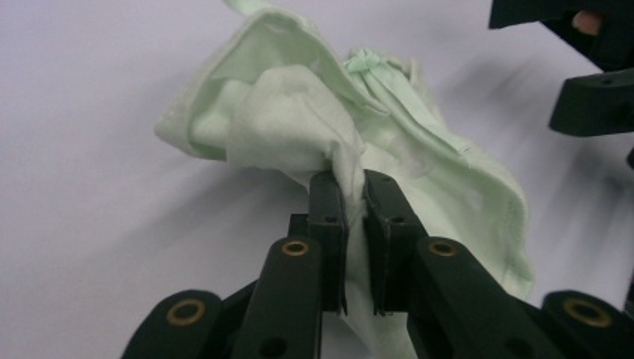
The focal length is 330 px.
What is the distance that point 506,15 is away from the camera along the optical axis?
0.633 ft

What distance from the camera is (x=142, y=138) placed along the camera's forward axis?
13.6cm

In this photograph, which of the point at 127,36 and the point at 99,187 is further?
the point at 127,36

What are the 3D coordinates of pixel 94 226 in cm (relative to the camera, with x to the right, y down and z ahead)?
(-7.9, 1.7, 11.4)

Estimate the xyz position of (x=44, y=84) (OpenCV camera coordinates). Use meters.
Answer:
(-0.114, -0.039, 0.134)

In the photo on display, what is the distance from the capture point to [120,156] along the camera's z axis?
12.9 cm

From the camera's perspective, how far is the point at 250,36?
0.304ft

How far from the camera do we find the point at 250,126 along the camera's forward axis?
92 millimetres

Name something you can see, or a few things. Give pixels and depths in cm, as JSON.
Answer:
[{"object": "garment", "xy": [352, 159], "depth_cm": 9.5}]

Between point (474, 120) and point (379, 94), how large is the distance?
0.13 metres

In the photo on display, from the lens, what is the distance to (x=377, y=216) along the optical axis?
0.08 metres

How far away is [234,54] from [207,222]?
0.07 metres

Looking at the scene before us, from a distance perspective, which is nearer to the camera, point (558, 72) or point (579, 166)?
point (579, 166)

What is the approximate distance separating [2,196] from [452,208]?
0.15 m

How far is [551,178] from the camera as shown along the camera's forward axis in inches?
8.09

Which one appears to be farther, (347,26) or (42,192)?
(347,26)

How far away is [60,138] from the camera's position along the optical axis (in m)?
0.12

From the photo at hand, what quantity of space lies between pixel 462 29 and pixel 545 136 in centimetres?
10.9
